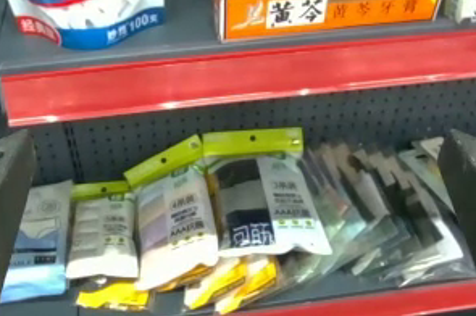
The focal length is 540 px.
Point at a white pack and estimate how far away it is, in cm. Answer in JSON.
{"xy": [104, 255], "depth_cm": 73.9}
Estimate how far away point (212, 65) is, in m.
0.425
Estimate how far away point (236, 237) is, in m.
0.691
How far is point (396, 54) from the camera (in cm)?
44.2
